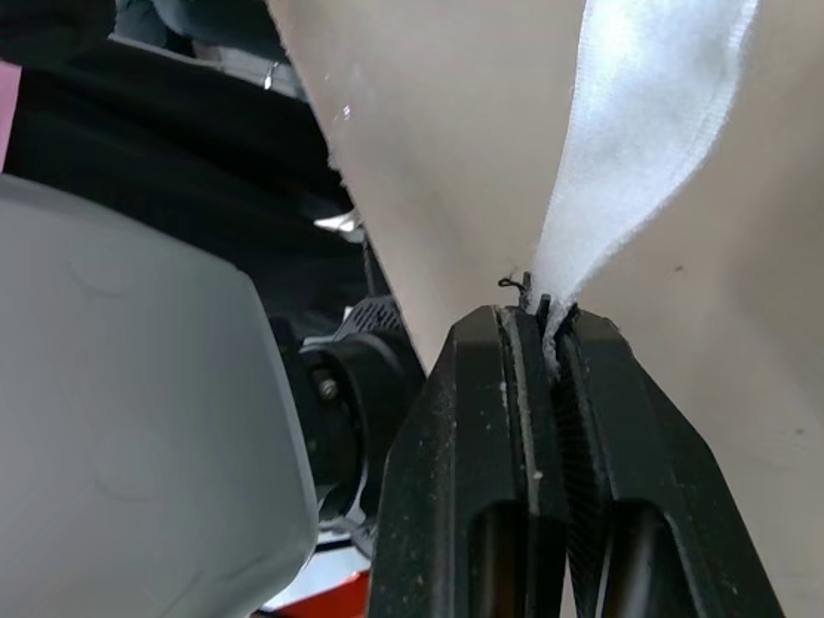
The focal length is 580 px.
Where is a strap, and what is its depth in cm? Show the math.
Pixel: (667, 83)
Opposite edges: (573, 105), (717, 133)
Size in pixels = sqrt((717 - 573)**2 + (133 - 105)**2) = 147 px
Real size ~ 1.9 cm
Distance = focal length * real size / size in pixels = 580 * 1.9 / 147 = 7.5 cm
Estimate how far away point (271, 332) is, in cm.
22.8
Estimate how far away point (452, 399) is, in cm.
6.6
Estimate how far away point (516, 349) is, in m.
0.073
